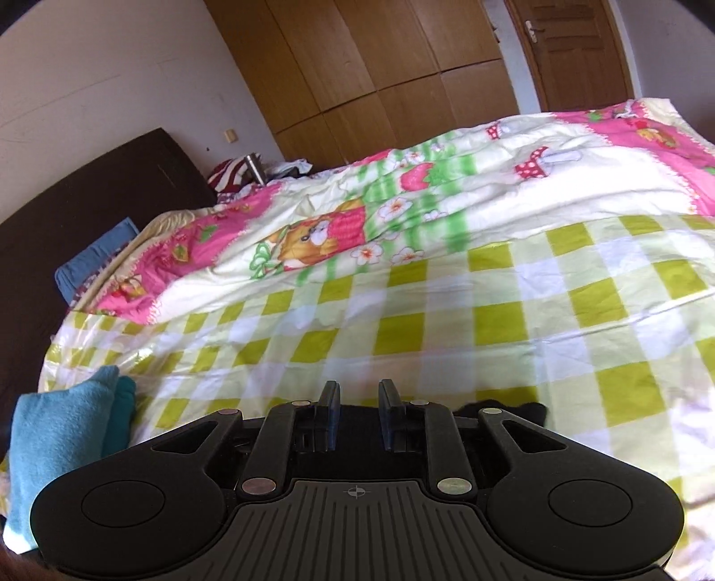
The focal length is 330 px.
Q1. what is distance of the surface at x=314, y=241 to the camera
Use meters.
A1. 0.614

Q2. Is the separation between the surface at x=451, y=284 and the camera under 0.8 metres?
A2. yes

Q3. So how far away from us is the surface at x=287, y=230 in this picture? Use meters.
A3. 0.674

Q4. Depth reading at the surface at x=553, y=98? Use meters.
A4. 1.859

